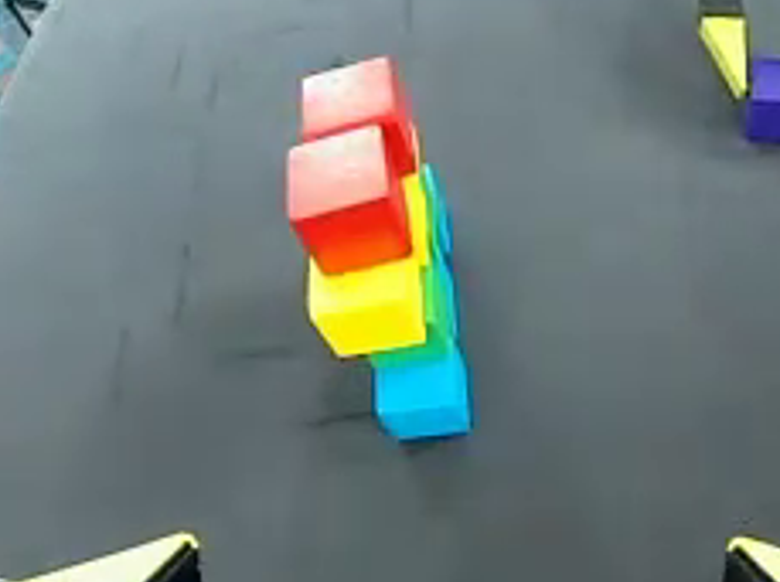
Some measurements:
the red cube at [345, 212] grip opening (cm) = 3.2
the red cube at [345, 212] distance from viewpoint (cm) = 20.1
viewer distance to the purple cube at [778, 103] (cm) = 30.6
